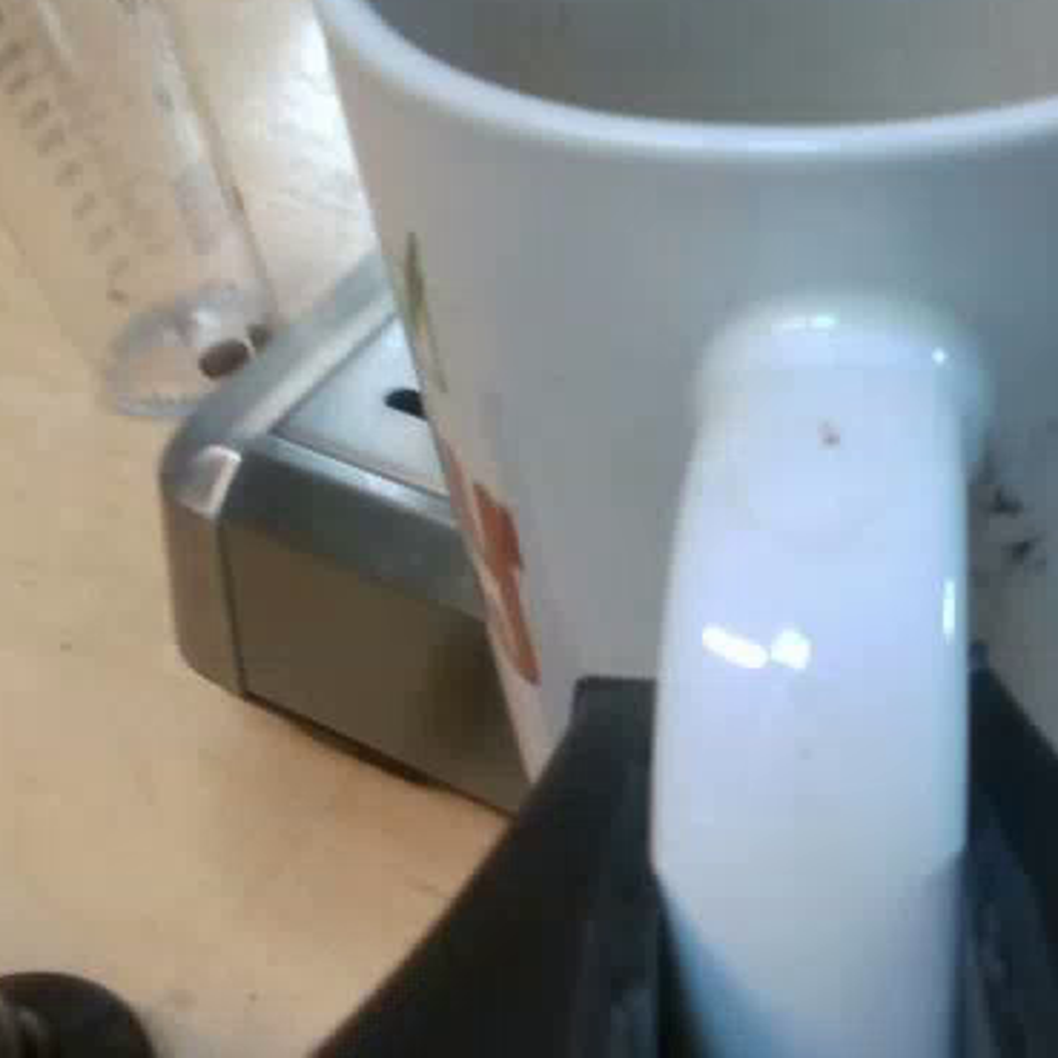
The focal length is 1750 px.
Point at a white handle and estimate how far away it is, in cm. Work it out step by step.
Position in the image: (809, 744)
Opposite edges: (662, 670), (965, 687)
Span in pixels = √((965 - 662)² + (687 - 670)²) = 303 px
Physical span ≈ 1.6 cm
Distance = focal length · physical span / span in pixels = 1750 · 1.6 / 303 = 9.2 cm
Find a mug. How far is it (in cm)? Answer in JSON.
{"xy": [867, 84], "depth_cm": 18.4}
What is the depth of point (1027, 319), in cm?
11.8
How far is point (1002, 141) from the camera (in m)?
0.110
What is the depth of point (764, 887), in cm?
8.5
